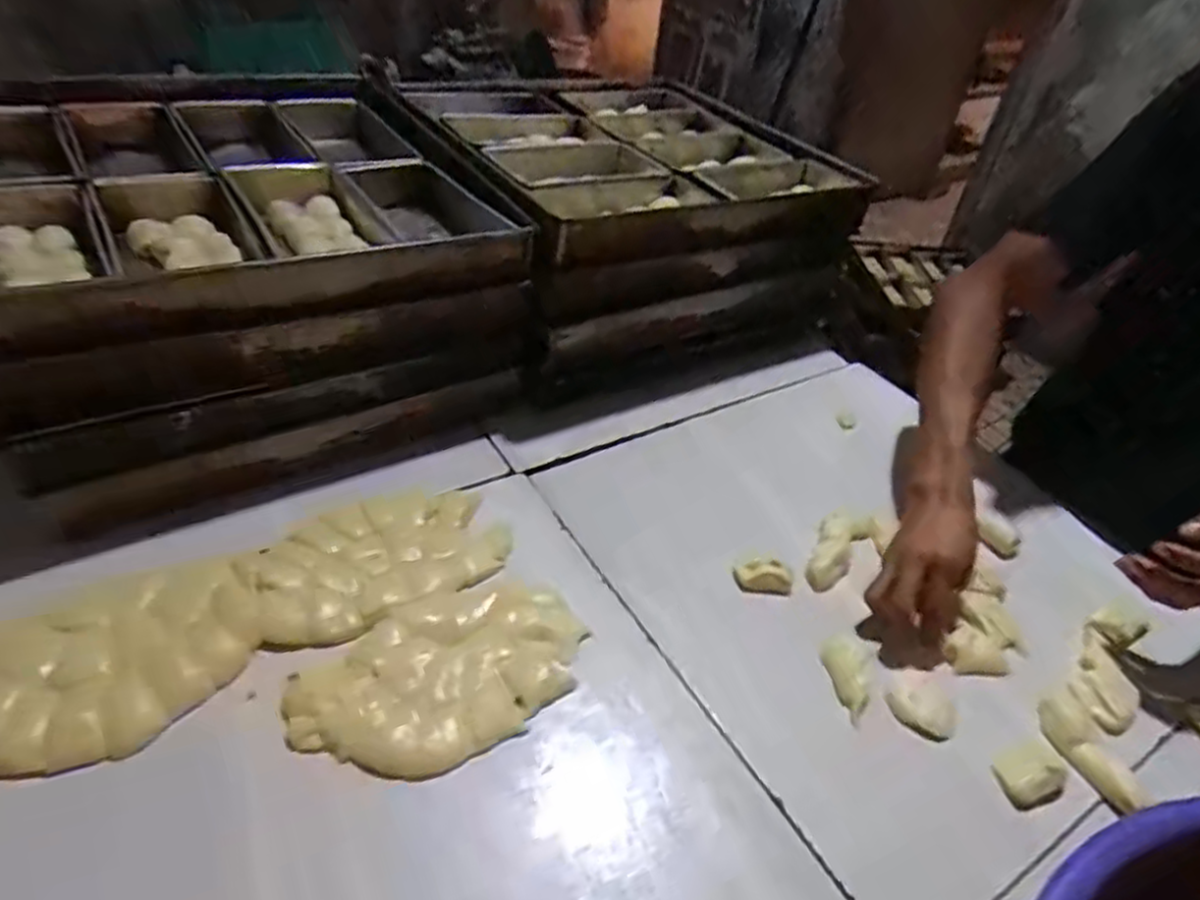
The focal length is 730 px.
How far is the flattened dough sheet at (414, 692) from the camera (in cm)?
55.1
